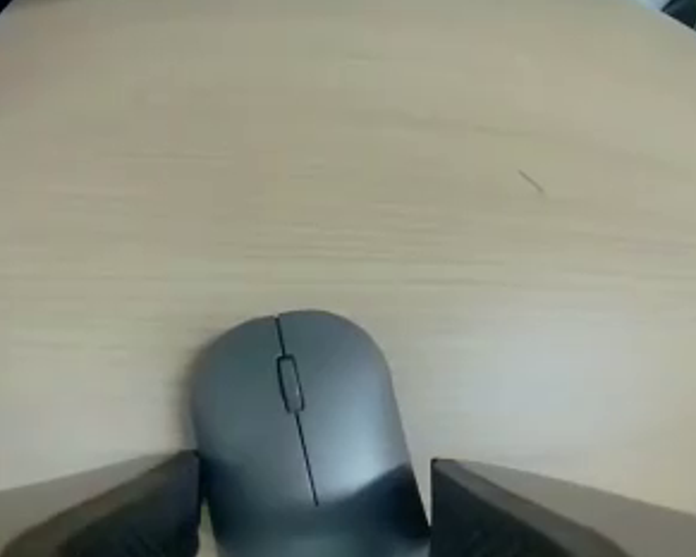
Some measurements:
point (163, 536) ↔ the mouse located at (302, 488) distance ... 0.03 m
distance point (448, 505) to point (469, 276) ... 0.09 m
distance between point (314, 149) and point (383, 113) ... 0.04 m
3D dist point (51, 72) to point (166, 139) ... 0.11 m
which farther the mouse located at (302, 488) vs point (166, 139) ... point (166, 139)
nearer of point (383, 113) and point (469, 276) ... point (469, 276)
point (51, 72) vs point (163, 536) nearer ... point (163, 536)
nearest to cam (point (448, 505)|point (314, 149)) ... point (448, 505)
